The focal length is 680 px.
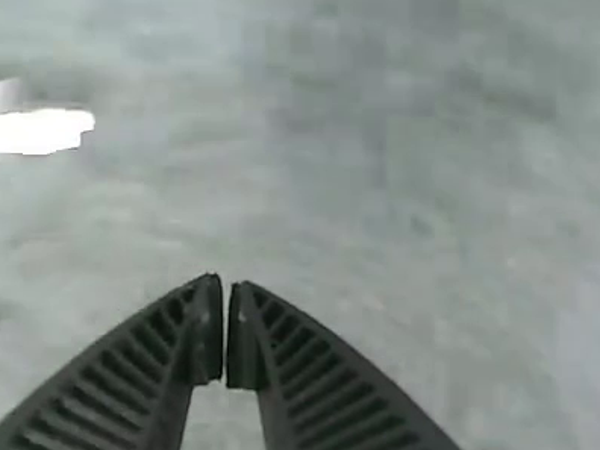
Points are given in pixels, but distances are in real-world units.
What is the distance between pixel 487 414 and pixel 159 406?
112 mm

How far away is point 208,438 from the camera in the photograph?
178 mm

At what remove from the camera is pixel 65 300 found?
167 mm

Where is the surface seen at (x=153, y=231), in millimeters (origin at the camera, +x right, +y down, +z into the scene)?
(-35, 1, 164)

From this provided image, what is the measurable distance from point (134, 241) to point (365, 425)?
3.52 inches

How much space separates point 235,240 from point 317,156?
0.028 metres

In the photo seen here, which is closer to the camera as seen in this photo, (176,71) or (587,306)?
(176,71)

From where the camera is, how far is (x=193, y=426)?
0.580ft

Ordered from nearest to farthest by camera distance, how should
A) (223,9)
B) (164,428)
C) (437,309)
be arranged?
(164,428) → (223,9) → (437,309)

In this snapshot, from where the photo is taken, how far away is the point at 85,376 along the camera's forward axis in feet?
0.327

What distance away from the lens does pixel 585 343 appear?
178mm

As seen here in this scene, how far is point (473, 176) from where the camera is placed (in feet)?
0.543

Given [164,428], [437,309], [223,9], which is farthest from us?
[437,309]

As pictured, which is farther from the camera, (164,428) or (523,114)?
(523,114)

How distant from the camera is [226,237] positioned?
0.543ft

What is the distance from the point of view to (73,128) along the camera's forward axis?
15.7 cm

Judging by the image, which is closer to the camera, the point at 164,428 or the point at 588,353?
the point at 164,428

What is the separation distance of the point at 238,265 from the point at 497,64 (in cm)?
7.8

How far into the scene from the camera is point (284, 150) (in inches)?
6.34

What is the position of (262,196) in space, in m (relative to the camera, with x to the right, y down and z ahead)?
(-0.009, -0.007, 0.164)

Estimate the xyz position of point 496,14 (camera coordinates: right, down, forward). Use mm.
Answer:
(45, -49, 157)

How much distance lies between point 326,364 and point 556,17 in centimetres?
10.2

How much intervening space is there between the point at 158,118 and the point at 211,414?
0.249ft
